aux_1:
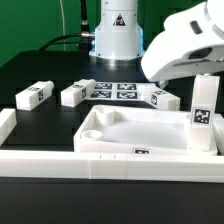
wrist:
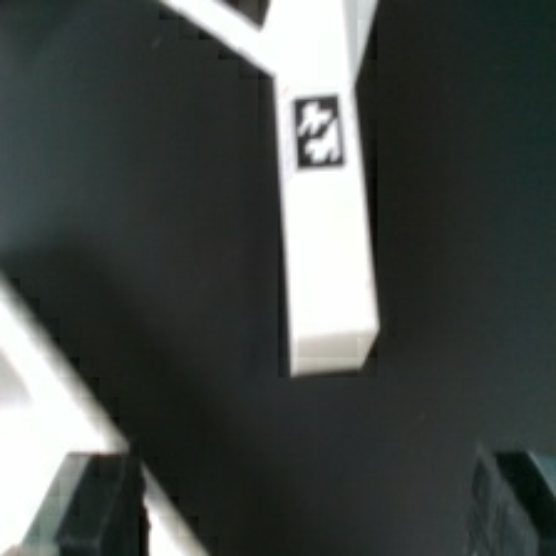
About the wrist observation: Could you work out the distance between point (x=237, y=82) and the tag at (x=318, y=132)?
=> 6.0 cm
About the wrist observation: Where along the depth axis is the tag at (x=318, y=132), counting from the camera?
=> 15.9 cm
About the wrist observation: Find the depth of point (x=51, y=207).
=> 18.4 cm
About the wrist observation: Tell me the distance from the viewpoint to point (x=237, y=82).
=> 19.9 cm
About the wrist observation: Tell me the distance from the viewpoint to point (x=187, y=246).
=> 18.0 cm
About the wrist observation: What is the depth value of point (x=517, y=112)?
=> 19.7 cm
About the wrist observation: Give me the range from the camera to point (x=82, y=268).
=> 17.8 cm
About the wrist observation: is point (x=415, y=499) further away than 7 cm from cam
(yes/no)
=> Yes
